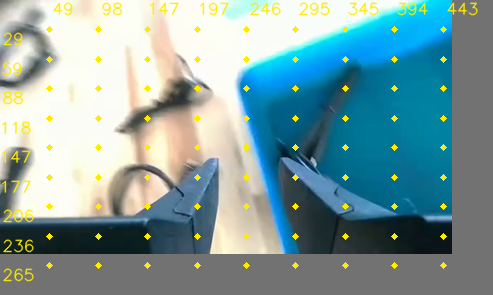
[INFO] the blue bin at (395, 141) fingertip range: 173 millimetres
